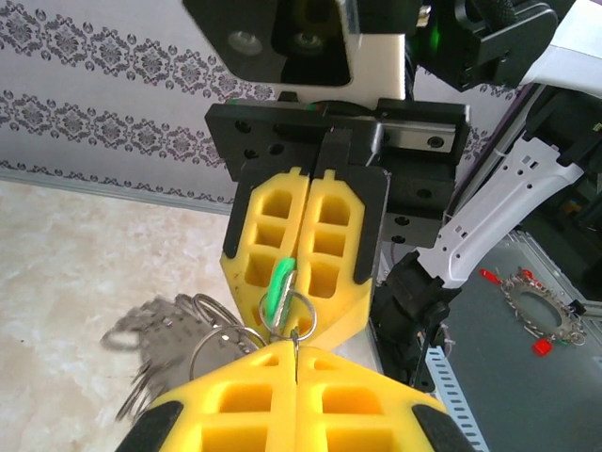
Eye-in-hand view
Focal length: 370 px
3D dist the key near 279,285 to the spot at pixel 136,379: 377 mm
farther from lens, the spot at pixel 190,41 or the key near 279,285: The spot at pixel 190,41
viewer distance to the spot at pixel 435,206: 159 mm
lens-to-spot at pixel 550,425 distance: 540 mm
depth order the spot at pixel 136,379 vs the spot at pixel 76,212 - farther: The spot at pixel 76,212
